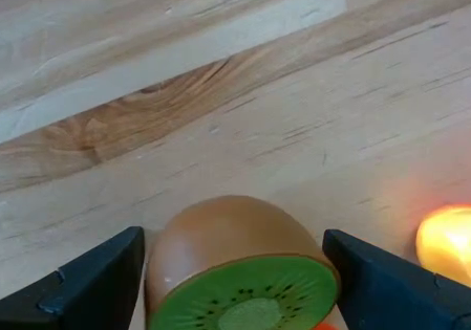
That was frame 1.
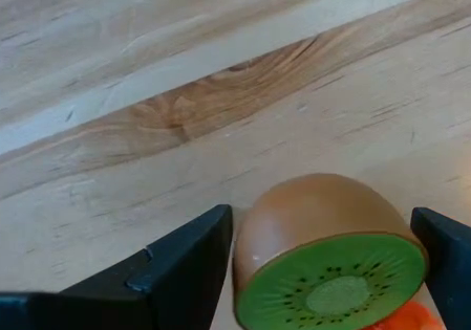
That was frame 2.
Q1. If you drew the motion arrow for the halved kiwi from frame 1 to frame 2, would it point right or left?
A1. Right

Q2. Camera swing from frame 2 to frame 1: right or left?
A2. Right

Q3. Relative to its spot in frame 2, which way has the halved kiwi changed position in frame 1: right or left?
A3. Left

